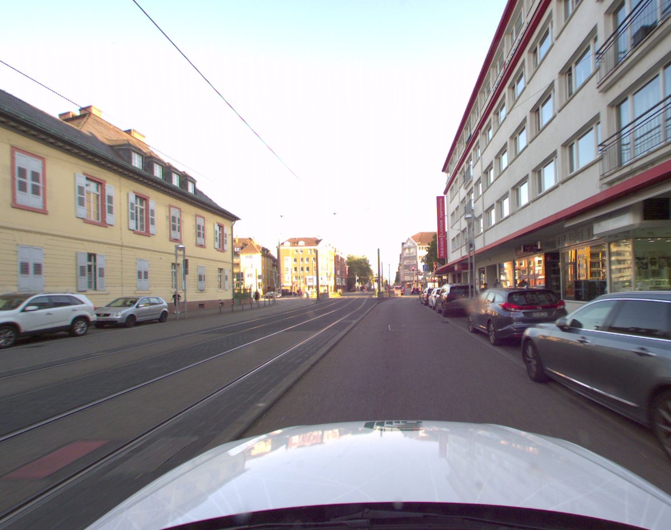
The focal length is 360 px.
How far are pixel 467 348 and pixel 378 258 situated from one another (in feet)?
125

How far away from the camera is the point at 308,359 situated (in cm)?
733

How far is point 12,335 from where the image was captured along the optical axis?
1293 centimetres

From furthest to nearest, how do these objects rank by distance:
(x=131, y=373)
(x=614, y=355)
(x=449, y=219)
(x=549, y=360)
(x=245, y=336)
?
(x=449, y=219)
(x=245, y=336)
(x=131, y=373)
(x=549, y=360)
(x=614, y=355)

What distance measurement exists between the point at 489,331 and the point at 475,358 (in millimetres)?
2143

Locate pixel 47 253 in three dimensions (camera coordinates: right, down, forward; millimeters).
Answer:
(-13322, -468, 19211)

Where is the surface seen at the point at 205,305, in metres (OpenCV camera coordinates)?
(-10.86, 3.50, 32.61)

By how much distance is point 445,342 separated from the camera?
943cm

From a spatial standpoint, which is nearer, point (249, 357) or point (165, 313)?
point (249, 357)

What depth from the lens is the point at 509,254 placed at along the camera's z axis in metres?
19.4

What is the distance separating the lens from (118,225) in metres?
23.7

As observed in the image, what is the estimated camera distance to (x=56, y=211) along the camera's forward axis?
19.9m

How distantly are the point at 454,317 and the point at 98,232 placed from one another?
65.7 ft

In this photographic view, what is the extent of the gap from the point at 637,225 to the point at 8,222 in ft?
75.7

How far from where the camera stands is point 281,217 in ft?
68.3

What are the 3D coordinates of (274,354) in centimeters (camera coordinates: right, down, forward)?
(-130, 200, 823)

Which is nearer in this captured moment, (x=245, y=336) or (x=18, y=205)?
(x=245, y=336)

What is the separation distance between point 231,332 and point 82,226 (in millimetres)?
12912

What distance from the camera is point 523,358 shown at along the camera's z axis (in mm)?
5720

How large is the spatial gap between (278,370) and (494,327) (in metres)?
5.34

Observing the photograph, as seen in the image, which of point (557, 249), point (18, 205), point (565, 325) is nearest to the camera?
point (565, 325)

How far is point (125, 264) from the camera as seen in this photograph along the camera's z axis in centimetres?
2401

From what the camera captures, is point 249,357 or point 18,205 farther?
point 18,205
